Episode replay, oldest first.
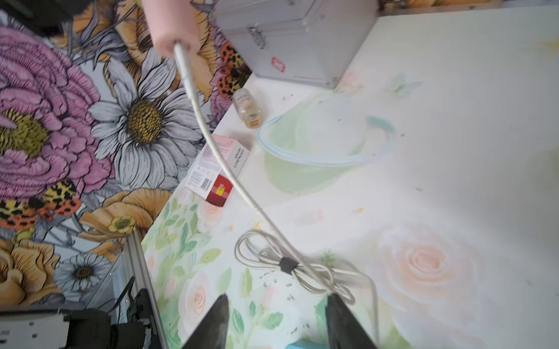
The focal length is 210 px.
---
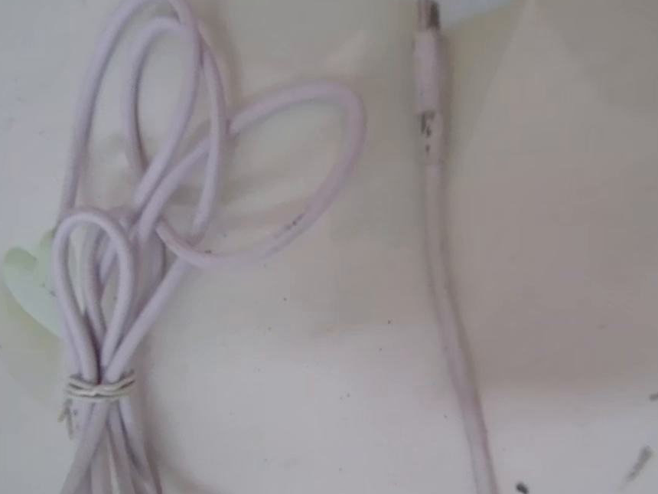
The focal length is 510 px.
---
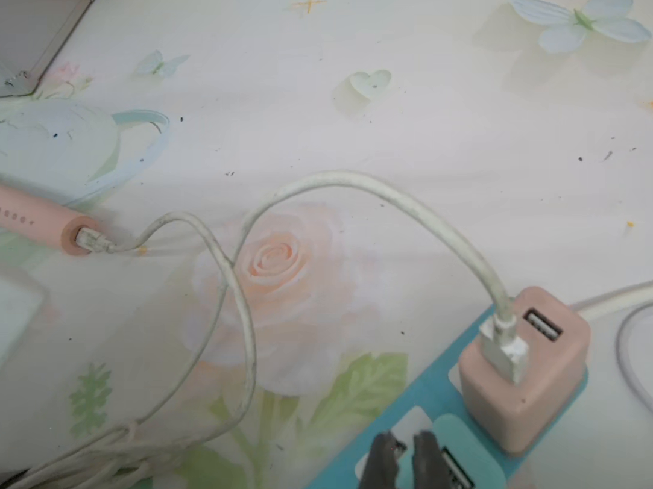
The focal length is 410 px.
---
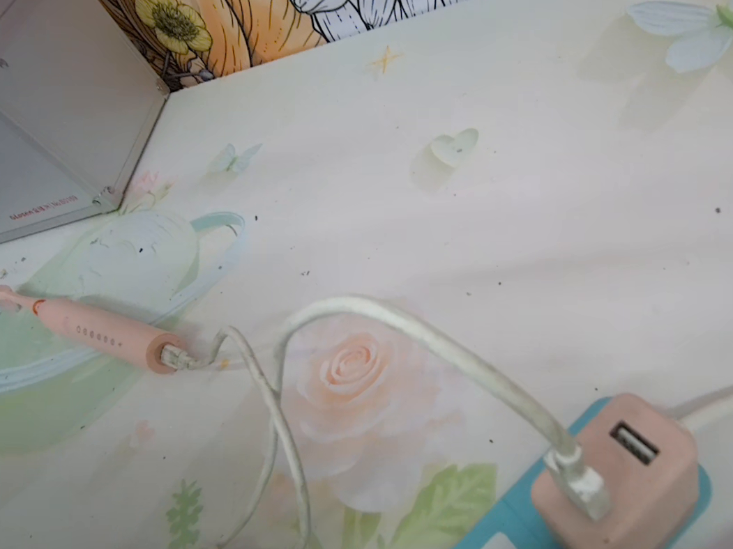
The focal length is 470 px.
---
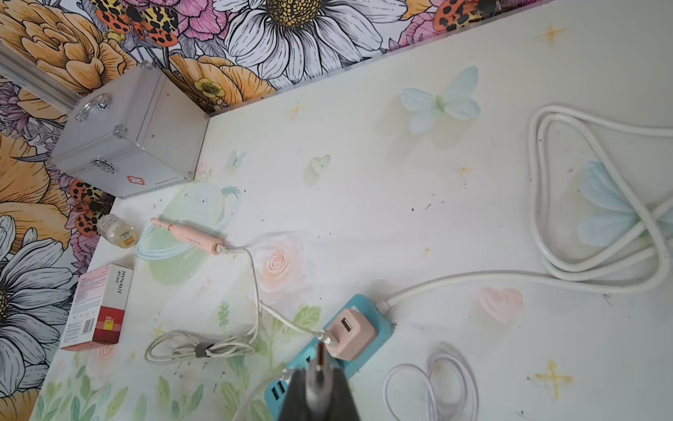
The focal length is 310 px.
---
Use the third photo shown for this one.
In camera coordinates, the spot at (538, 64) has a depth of 10.7 inches.
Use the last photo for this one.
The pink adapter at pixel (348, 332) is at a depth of 11.6 inches.
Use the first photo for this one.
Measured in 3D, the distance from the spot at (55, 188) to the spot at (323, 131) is 23.4 inches.
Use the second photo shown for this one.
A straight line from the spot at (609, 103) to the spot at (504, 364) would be 2.3 inches long.
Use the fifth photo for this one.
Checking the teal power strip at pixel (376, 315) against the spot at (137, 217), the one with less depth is the teal power strip at pixel (376, 315).
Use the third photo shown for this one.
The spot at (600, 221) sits 8.0 inches from the camera.
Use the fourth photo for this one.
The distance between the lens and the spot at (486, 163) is 11.5 inches.
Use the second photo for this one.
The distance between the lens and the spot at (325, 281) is 5.5 inches.
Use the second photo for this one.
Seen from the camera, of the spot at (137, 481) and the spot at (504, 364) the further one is the spot at (137, 481).
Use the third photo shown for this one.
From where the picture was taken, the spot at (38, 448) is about 8.7 inches away.
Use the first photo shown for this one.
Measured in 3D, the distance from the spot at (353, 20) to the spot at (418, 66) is 5.2 inches.
